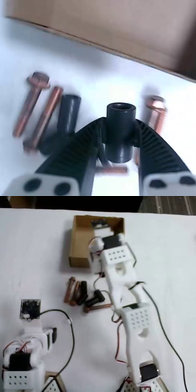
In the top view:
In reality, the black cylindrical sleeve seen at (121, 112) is 0.7 in wide.
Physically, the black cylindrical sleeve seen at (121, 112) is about 1.7 in in length.
